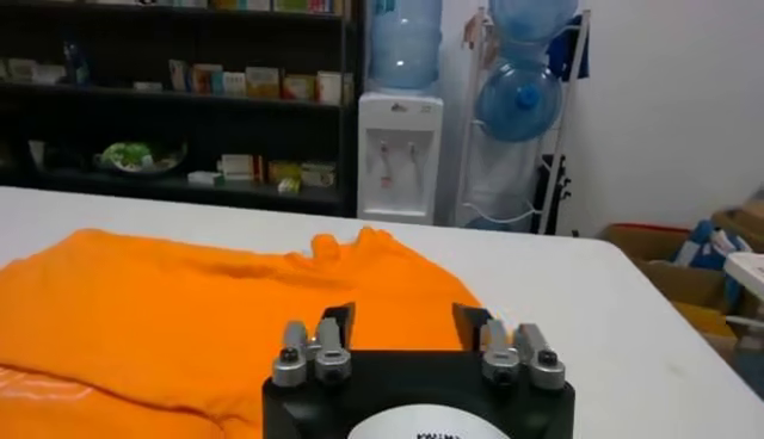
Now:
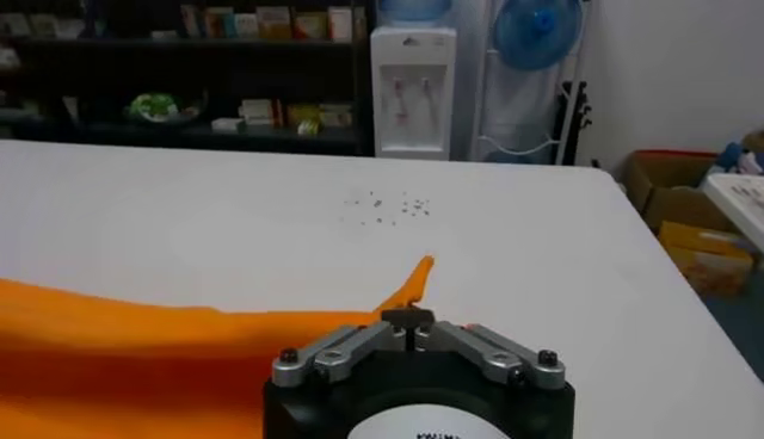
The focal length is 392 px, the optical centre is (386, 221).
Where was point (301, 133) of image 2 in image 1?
[281, 190]
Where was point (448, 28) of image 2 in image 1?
[435, 97]
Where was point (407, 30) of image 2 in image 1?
[395, 97]
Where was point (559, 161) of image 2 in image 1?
[542, 230]
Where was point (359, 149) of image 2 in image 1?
[341, 210]
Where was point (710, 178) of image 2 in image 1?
[728, 256]
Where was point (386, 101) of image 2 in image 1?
[371, 164]
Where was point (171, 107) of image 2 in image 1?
[146, 158]
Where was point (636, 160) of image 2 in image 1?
[613, 233]
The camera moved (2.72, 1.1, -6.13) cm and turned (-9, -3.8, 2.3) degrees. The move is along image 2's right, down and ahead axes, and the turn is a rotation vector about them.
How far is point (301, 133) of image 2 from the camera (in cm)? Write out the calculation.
Match in image 1: (281, 190)
Lens distortion: small
Without the rotation = (281, 190) rotated by (9, 3.8, -2.3) degrees = (304, 132)
Shift in x = 304 − 301 = 3 px, too small to triangulate
Depth by eye ≈ 169.3 cm
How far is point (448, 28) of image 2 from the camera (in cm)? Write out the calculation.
Match in image 1: (435, 97)
Lens distortion: small
Without the rotation = (435, 97) rotated by (9, 3.8, -2.3) degrees = (459, 21)
Shift in x = 459 − 448 = 11 px
Pixels from centre = 459 − 386 = 73 px
Depth = (focal length × move right − pixels from centre × move ahead) ÷ shift = (392 × 2.72 − 73 × (-6.13)) ÷ 11 = (1066.24 − (-447.49)) ÷ 11 = 1513.73 ÷ 11 = 137.6 cm
